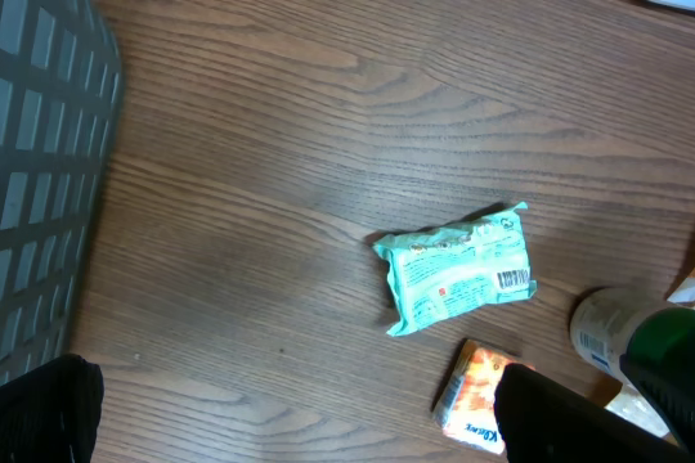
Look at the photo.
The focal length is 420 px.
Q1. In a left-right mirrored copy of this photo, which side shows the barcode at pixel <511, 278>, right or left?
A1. left

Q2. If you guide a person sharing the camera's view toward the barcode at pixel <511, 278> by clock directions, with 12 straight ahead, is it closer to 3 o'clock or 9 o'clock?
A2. 3 o'clock

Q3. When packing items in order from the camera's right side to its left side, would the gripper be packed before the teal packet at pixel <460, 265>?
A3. no

